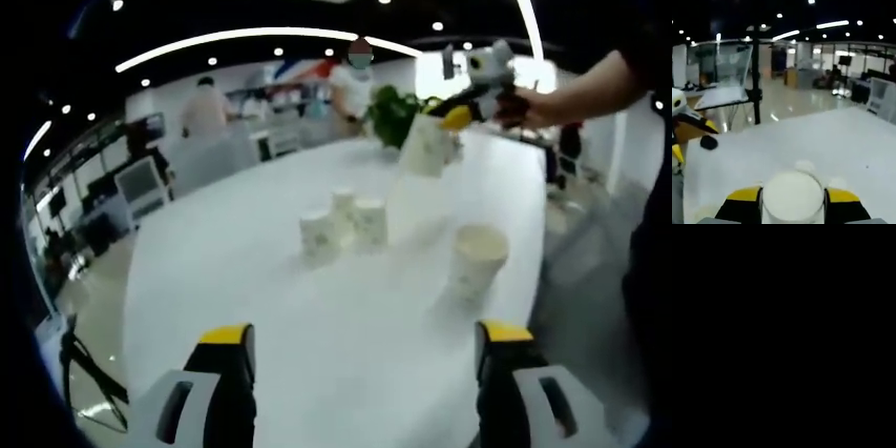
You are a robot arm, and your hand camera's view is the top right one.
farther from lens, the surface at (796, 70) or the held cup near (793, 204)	The surface at (796, 70).
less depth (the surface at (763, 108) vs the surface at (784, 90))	The surface at (763, 108).
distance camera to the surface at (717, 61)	5.55 metres.
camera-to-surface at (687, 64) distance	5.09 metres.
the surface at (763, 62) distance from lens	5.92 metres.
